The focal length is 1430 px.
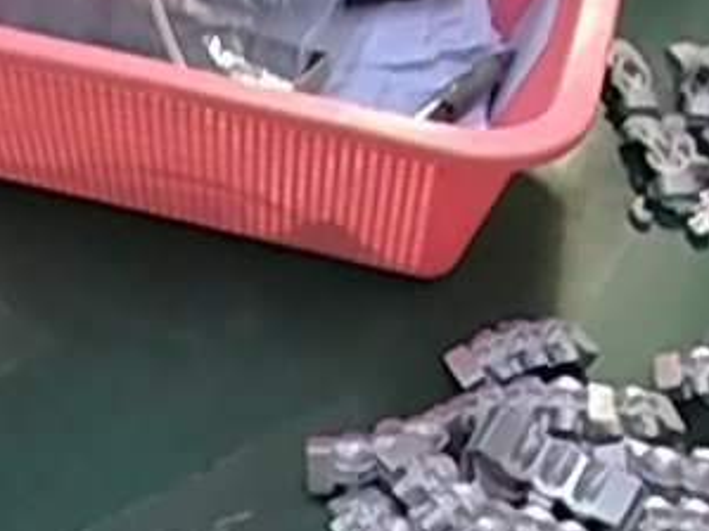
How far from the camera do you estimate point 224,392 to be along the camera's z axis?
1.432ft

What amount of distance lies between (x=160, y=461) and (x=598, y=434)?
0.411 ft

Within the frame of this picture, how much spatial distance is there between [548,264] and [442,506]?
14.9 cm

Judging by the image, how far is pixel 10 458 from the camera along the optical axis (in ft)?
1.319

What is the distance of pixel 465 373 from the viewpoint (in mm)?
442

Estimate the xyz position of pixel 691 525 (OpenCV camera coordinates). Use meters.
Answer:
(0.091, 0.071, 0.399)

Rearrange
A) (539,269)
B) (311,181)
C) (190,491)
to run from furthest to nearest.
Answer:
(539,269)
(311,181)
(190,491)

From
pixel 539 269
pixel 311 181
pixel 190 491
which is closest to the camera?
pixel 190 491

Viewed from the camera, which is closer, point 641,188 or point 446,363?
point 446,363

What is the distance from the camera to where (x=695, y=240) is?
20.36 inches

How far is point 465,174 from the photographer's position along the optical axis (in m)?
0.426

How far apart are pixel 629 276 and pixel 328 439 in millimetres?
151

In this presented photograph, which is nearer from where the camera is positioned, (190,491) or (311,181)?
(190,491)

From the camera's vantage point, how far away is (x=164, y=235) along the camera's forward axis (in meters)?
0.475

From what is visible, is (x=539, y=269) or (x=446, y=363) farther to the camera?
(x=539, y=269)

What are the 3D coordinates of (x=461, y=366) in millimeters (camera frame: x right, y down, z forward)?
(32, 31, 443)

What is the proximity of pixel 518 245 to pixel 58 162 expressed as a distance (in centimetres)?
16.3

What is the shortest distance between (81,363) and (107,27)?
0.415 ft

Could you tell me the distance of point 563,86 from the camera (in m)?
0.437

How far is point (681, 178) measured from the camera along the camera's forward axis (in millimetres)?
528

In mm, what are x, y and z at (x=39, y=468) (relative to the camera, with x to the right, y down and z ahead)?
(-90, 58, 402)

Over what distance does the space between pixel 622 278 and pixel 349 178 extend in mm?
118

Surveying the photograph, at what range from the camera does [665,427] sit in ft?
1.418
